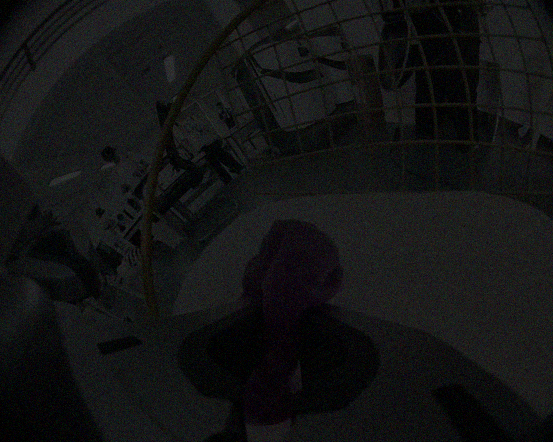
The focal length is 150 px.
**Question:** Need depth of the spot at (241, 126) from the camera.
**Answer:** About 1.771 m.

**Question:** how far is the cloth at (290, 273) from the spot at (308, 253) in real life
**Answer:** About 0.015 m.

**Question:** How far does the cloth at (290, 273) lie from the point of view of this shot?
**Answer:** About 0.078 m.

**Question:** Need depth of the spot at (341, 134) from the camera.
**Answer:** About 1.291 m.

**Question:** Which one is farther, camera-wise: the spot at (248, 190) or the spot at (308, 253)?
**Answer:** The spot at (248, 190).

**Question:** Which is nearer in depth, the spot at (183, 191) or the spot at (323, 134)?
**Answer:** The spot at (183, 191).

